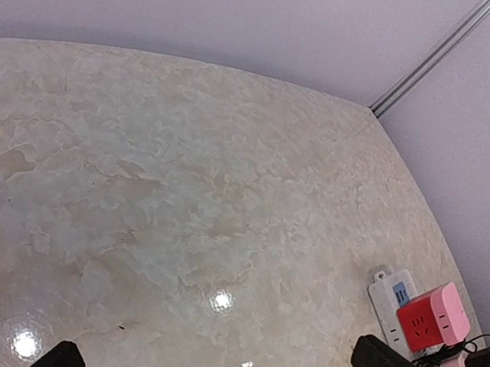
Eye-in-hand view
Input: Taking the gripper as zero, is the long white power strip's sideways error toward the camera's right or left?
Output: right
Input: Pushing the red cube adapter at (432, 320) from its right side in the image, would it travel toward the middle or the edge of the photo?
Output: the middle
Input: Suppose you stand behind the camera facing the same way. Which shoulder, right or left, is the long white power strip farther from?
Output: left
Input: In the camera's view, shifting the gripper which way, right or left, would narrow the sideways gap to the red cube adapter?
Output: right
